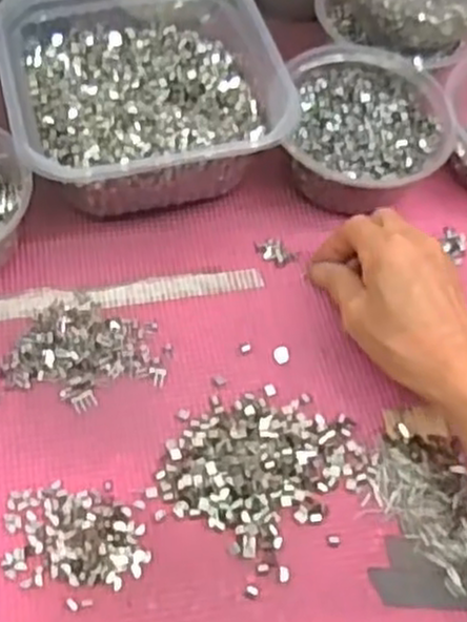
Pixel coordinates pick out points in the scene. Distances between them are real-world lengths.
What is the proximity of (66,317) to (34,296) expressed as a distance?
27 millimetres

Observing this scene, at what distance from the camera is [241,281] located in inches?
19.67

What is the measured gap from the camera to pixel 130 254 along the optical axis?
1.664ft

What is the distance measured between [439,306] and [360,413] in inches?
3.10

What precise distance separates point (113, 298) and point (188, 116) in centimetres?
13.4

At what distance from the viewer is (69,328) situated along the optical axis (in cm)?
46.7

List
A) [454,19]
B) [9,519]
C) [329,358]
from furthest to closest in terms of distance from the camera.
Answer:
[454,19], [329,358], [9,519]

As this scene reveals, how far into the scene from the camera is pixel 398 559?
418mm

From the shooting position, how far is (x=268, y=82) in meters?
0.502

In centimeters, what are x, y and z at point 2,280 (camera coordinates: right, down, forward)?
(-14.3, -1.9, 48.3)

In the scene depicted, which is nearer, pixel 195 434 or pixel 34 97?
pixel 195 434

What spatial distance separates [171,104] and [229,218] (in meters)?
0.089

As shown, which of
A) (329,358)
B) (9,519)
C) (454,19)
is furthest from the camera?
(454,19)

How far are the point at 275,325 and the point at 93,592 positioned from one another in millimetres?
184

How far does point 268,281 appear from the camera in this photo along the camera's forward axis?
0.501 metres

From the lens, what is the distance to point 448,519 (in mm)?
430

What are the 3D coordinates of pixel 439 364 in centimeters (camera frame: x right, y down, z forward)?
(10.3, 2.6, 40.5)

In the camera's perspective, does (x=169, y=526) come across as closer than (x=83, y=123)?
Yes

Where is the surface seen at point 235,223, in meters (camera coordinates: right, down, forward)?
(0.001, -0.058, 0.524)

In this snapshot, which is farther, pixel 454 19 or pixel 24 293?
pixel 454 19

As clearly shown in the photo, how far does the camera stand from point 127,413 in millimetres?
446

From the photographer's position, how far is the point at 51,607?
1.270 feet

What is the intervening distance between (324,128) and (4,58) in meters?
0.207
